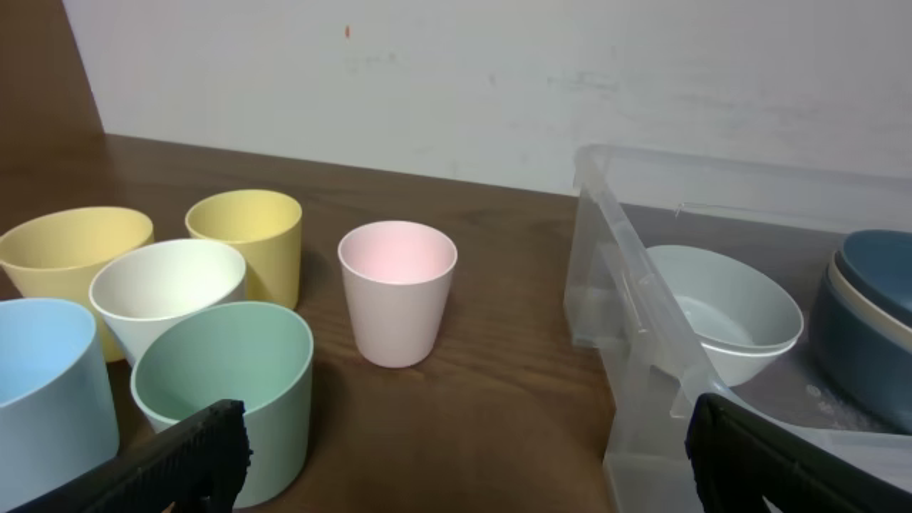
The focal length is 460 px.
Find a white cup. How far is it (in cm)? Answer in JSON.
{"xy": [178, 277], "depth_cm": 29.1}
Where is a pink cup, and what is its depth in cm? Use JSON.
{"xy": [396, 254], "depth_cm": 34.2}
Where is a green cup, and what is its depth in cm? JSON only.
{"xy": [232, 354], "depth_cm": 25.4}
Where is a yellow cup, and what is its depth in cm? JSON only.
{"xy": [59, 248], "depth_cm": 30.2}
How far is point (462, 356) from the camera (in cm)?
34.6
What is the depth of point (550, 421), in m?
0.304
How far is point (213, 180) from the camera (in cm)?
55.7
